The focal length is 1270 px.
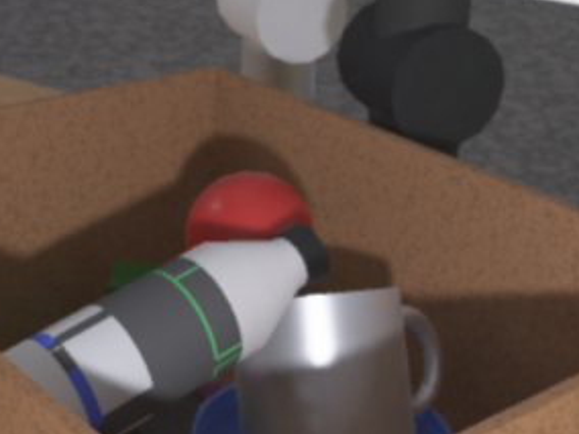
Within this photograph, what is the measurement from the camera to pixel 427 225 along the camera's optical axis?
2.295 feet

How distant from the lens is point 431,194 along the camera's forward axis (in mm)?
691

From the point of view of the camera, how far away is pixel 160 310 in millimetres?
546

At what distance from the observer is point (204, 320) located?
1.812 feet

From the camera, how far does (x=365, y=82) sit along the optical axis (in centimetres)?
75.8

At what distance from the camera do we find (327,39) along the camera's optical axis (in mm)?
996

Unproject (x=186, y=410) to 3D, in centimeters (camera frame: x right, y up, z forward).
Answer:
(-4.9, -9.2, 61.7)

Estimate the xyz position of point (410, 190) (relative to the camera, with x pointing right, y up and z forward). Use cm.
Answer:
(6.7, 1.5, 70.3)

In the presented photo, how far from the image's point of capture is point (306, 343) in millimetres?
607

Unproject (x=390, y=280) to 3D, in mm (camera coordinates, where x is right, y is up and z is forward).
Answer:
(58, -36, 733)

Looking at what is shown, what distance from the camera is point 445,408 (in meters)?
0.72

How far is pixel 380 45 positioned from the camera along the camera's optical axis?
29.40 inches
